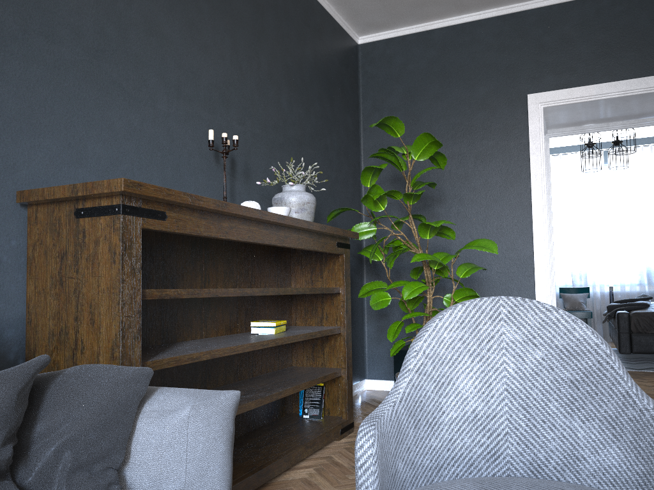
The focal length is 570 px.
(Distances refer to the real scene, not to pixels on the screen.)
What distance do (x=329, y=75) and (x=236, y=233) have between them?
2.43m

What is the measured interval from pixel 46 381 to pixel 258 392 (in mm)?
1464

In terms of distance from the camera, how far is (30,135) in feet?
6.26

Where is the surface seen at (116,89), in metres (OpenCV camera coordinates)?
(-0.85, -0.66, 2.28)

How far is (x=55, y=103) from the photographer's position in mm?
2003

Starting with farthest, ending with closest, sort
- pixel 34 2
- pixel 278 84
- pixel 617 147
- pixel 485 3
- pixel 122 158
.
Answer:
1. pixel 617 147
2. pixel 485 3
3. pixel 278 84
4. pixel 122 158
5. pixel 34 2

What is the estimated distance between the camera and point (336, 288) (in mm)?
3252

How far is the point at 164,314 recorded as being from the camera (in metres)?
2.41

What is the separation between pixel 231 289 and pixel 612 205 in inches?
292

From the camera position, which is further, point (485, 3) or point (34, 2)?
point (485, 3)

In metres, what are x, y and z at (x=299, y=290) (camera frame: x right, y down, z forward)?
(-0.14, 0.18, 2.81)

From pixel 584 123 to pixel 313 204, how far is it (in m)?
3.07

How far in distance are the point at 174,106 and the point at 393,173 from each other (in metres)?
2.46

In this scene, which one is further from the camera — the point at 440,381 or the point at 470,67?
the point at 470,67

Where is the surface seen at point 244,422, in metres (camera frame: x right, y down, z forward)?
(-0.43, 0.87, 2.94)

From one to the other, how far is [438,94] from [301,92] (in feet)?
4.40

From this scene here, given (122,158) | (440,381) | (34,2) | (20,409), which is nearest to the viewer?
(20,409)

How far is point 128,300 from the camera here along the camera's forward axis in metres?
1.71

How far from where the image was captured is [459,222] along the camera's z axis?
4474mm

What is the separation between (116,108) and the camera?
2.27 metres

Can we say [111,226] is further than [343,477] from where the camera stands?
No

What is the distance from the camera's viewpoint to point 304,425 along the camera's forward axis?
10.2ft

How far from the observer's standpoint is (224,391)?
1.39 metres
